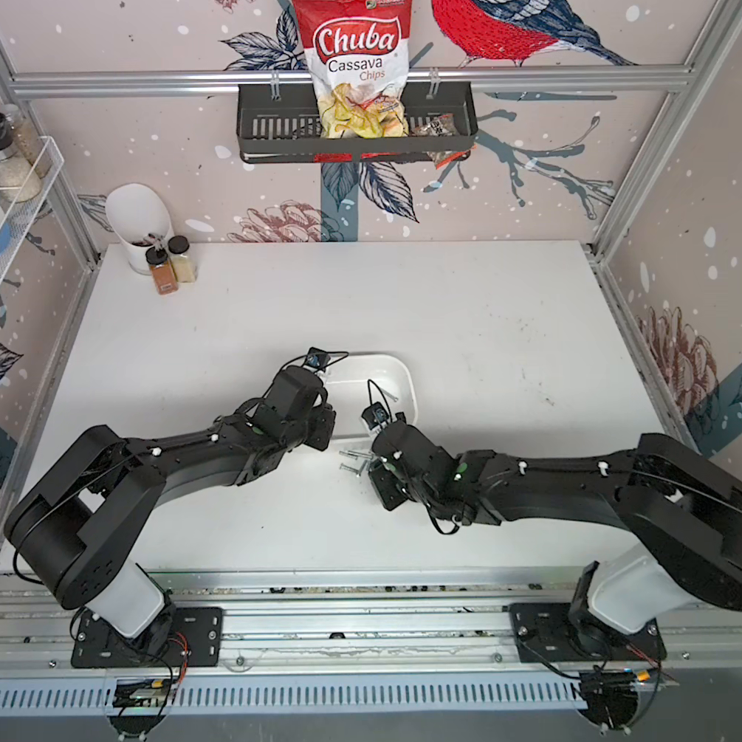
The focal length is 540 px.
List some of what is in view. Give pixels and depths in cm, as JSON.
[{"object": "brown spice bottle", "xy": [165, 280], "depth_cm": 112.9}, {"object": "yellow spice bottle", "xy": [181, 257], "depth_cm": 112.1}, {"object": "white utensil holder cup", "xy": [137, 214], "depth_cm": 112.9}]
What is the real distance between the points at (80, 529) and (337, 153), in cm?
66.5
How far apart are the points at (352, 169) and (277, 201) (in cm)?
18.2
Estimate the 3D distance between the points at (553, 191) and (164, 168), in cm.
85.2
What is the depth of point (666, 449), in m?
0.492
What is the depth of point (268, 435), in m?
0.711
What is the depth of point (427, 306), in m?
1.146
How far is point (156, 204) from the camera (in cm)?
113.2
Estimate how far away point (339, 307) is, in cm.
113.9
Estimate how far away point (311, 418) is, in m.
0.815
